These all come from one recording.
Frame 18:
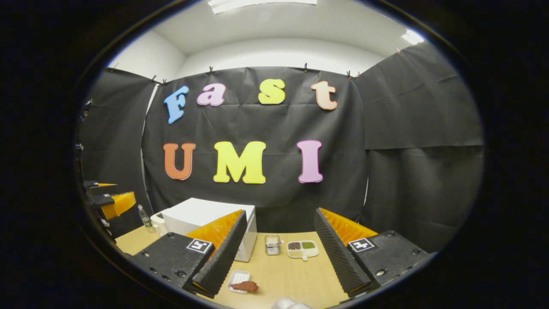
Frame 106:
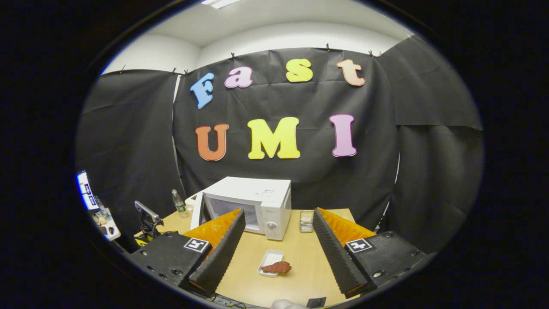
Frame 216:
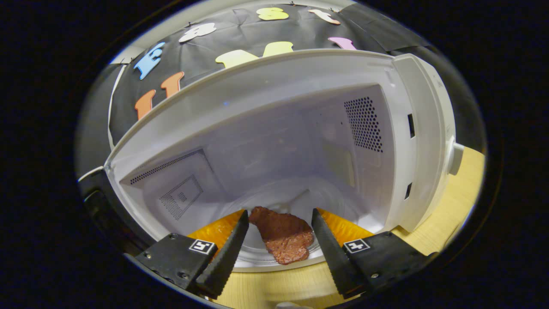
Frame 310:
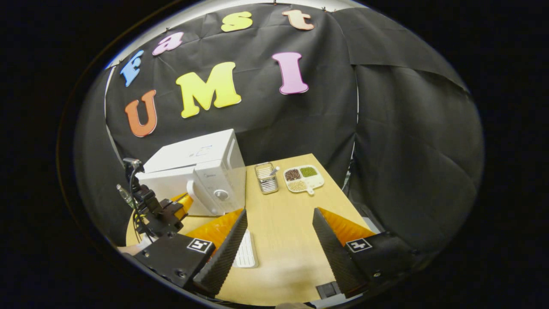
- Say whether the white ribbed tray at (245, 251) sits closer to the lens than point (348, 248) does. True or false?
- False.
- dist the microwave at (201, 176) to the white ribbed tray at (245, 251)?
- 0.273 m.
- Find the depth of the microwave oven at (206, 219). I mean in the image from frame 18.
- 0.481 m.
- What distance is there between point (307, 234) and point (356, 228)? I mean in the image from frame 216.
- 0.089 m.
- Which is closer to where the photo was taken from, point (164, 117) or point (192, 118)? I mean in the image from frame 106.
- Point (164, 117).
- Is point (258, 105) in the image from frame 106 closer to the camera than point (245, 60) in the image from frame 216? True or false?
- False.
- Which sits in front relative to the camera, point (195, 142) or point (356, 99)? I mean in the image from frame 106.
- Point (356, 99).
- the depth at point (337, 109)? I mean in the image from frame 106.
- 0.783 m.
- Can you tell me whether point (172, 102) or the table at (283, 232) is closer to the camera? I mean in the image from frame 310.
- The table at (283, 232).
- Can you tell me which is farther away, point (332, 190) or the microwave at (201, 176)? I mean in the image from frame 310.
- Point (332, 190).
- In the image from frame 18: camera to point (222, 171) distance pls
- 0.878 m.
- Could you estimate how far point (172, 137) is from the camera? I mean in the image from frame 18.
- 0.829 m.
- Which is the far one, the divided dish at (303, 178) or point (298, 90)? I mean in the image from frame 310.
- Point (298, 90).
